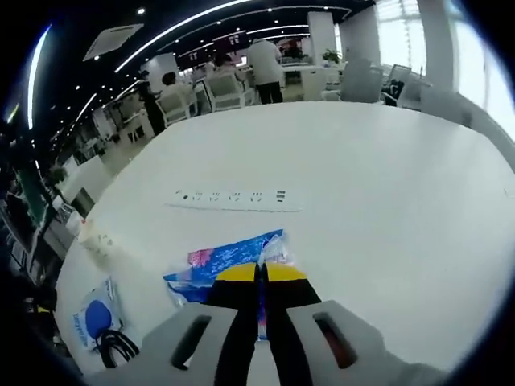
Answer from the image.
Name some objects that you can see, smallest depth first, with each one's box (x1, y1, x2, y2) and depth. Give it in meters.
- white power strip: [165, 189, 301, 211], 0.283 m
- white office chair: [206, 74, 255, 113], 1.921 m
- white office chair: [157, 92, 191, 128], 2.102 m
- green potted plant: [323, 49, 340, 64], 2.136 m
- white office chair: [196, 82, 212, 115], 2.917 m
- white office chair: [123, 113, 141, 144], 3.539 m

